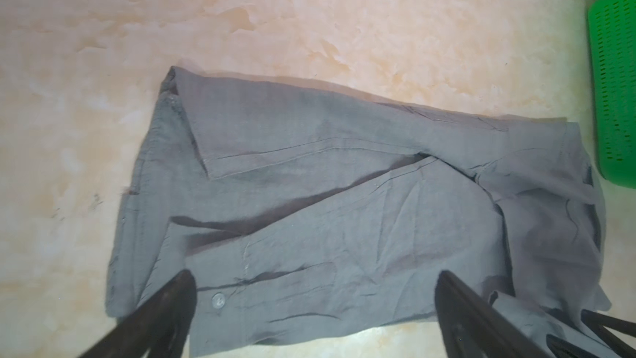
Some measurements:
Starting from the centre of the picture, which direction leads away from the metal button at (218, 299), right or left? right
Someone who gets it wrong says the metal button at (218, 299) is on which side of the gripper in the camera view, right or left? right
